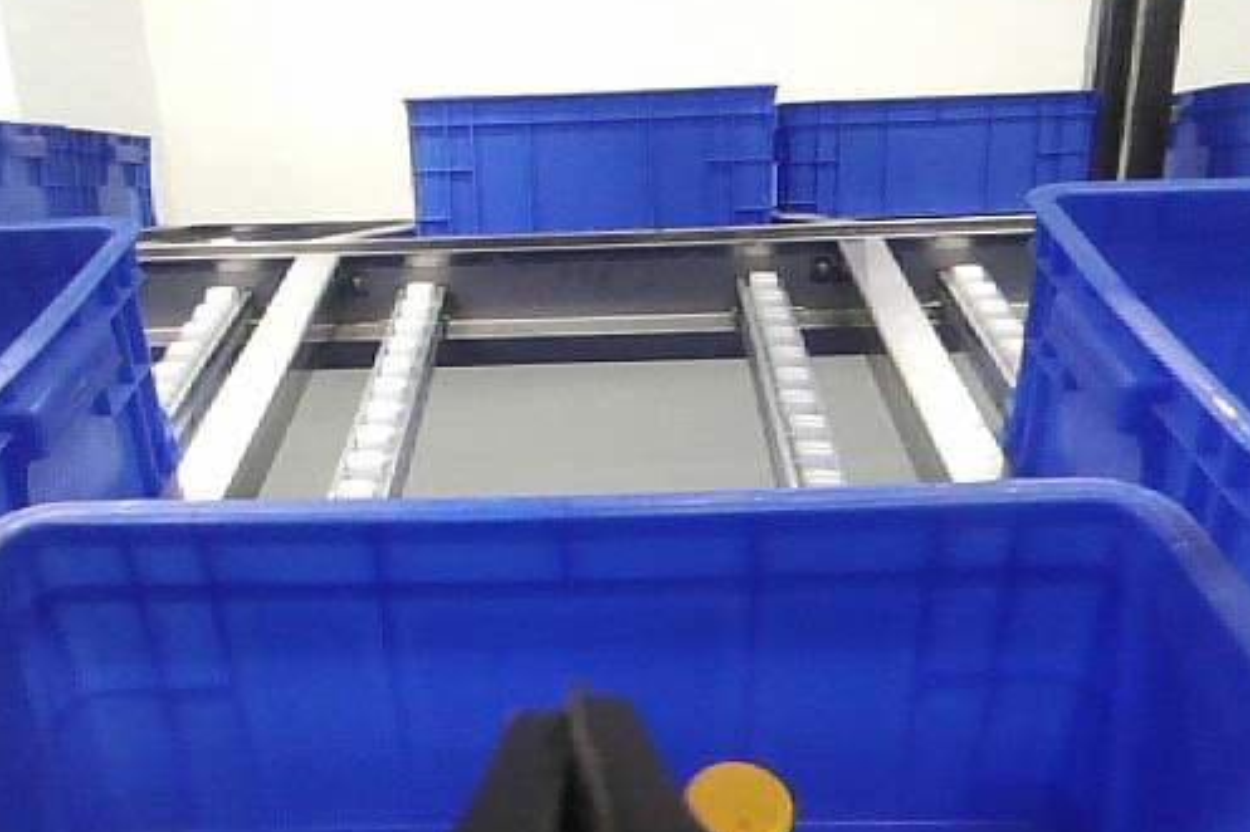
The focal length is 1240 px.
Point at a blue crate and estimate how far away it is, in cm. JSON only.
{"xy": [650, 159], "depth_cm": 146.4}
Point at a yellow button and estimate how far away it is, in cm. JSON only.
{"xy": [740, 800], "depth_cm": 43.5}
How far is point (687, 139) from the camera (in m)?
1.458
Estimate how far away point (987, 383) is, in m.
0.945
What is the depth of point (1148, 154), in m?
1.790
